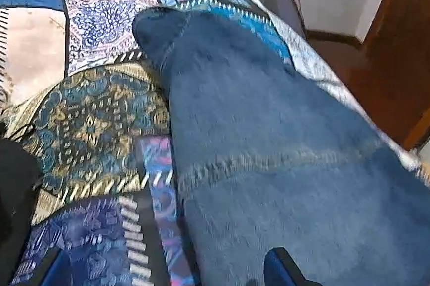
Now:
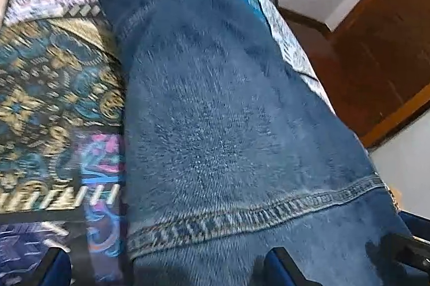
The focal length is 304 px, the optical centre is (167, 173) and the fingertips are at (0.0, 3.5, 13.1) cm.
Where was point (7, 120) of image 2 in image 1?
[84, 139]
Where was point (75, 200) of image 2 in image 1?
[142, 183]
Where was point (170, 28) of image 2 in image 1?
[190, 55]
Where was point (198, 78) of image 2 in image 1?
[215, 85]
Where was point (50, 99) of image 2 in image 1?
[115, 120]
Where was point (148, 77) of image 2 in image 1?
[182, 90]
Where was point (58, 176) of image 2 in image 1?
[127, 169]
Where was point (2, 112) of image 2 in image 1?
[79, 134]
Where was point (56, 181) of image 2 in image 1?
[125, 173]
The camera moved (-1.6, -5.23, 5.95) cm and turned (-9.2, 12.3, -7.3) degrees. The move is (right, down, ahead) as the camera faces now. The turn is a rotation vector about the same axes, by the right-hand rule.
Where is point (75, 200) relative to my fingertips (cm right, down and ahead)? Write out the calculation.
Match in image 1: (142, 183)
Lens distortion: small
Without the rotation = (142, 183) rotated by (9.2, -12.3, 7.3) degrees = (76, 126)
Shift in y = 126 - 200 = -74 px
Pixels from centre = 126 - 173 = -47 px
Depth = (focal length * move down - pixels from centre * move ahead) / shift = (304 * (-5.23) - (-47) * 5.95) / (-74) = (-1589.92 - (-279.65)) / (-74) = -1310.27 / (-74) = 17.7 cm
Right of the camera ≈ -5.5 cm
Down from the camera ≈ 1.7 cm
Offset = (right, down, depth) - fingertips = (-5.5, 1.7, 17.7) - (0.0, 3.5, 13.1) = (-5.5, -1.8, 4.6) cm
Is that point where the fingertips would close? no
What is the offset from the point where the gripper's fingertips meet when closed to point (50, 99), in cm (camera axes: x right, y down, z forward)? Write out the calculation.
Match in image 1: (115, 120)
Lens distortion: too large to triangulate
Depth by eye ≈ 20.2 cm
Right of the camera ≈ -8.4 cm
Down from the camera ≈ -5.3 cm
Offset = (right, down, depth) - fingertips = (-8.4, -5.3, 20.2) - (0.0, 3.5, 13.1) = (-8.4, -8.8, 7.1) cm
Is that point where the fingertips would close? no
